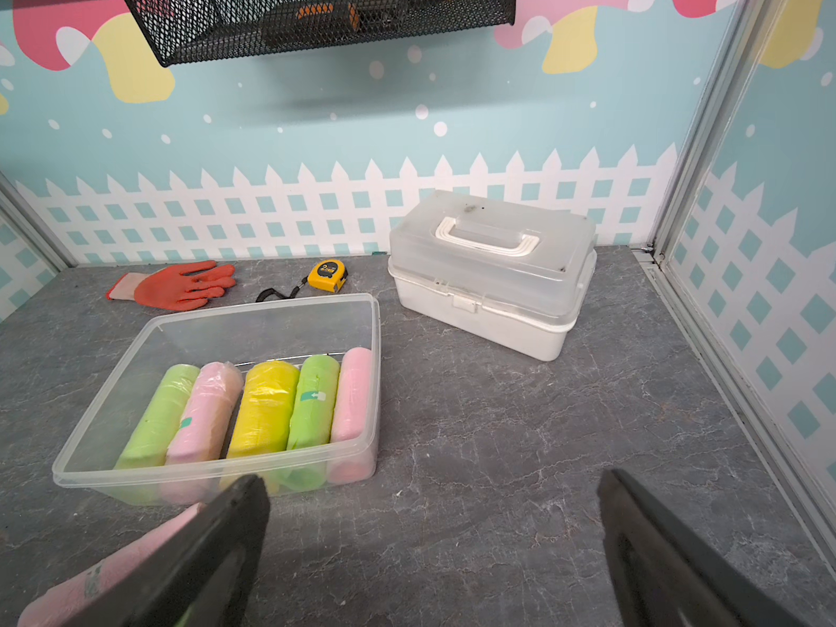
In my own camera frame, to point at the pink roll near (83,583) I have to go down.
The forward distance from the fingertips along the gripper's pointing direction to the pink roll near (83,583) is 4.0 in.
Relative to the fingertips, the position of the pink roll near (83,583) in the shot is lower.
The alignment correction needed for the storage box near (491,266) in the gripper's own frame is 2.9 in to the right and 2.8 in down.
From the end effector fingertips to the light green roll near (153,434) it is 16.9 in.
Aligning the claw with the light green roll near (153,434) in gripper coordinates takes 12.0 in to the left and 8.2 in down.
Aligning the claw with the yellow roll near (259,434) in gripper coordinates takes 7.3 in to the left and 8.0 in down.
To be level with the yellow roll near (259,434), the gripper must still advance 8.5 in.
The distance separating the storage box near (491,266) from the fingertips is 14.1 in.
